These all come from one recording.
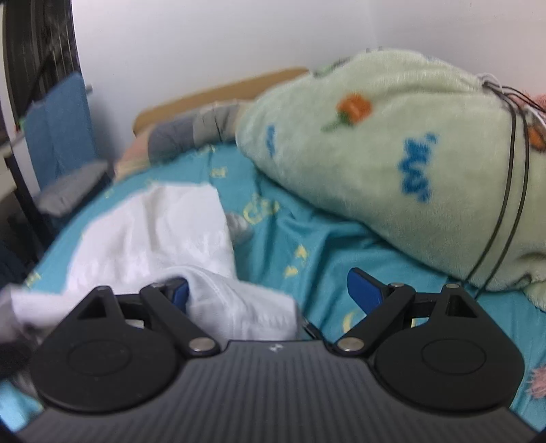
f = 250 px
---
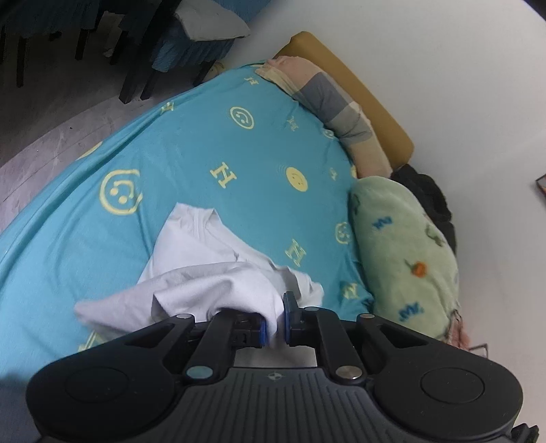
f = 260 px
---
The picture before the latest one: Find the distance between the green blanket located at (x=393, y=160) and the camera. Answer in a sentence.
The camera is 227 millimetres from the green blanket located at (x=393, y=160).
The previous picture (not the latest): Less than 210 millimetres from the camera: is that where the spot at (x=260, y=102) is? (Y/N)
N.
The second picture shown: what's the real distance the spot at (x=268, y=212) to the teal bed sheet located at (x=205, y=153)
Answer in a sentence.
That's roughly 166 millimetres.
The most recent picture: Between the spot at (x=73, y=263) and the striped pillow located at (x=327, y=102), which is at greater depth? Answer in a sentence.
The striped pillow located at (x=327, y=102) is the farther one.
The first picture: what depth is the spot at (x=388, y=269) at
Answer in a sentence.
Its depth is about 258 millimetres.
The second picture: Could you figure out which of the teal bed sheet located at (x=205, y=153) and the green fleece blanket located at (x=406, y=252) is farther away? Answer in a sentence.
The green fleece blanket sits farther back.
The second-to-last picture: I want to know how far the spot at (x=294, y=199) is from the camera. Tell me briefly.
Roughly 443 millimetres from the viewpoint.
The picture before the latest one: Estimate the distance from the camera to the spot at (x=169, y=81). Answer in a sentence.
I'd say 1025 millimetres.
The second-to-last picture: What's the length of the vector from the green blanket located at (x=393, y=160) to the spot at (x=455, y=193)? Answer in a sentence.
I get 71 millimetres.
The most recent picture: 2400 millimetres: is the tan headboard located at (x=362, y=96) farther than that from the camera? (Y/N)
N.
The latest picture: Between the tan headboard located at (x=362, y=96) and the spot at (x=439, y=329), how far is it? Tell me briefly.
Best guess: 1040 millimetres.
